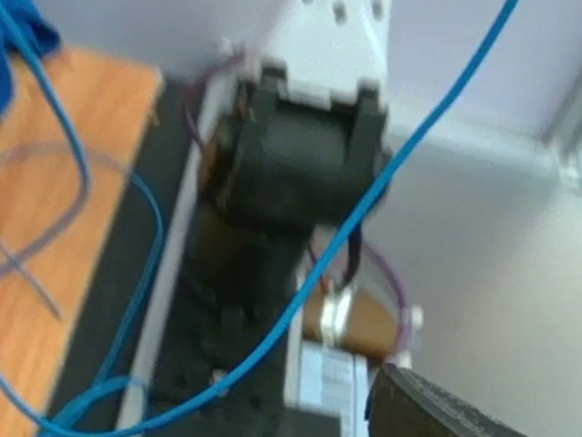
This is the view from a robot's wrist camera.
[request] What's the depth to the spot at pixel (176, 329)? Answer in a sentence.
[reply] Measured from the camera, the spot at pixel (176, 329) is 512 millimetres away.
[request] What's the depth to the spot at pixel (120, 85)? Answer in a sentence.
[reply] Measured from the camera, the spot at pixel (120, 85) is 721 millimetres away.
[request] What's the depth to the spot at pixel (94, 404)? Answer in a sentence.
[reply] Measured from the camera, the spot at pixel (94, 404) is 466 millimetres away.
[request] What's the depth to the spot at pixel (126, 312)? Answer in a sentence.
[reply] Measured from the camera, the spot at pixel (126, 312) is 528 millimetres away.
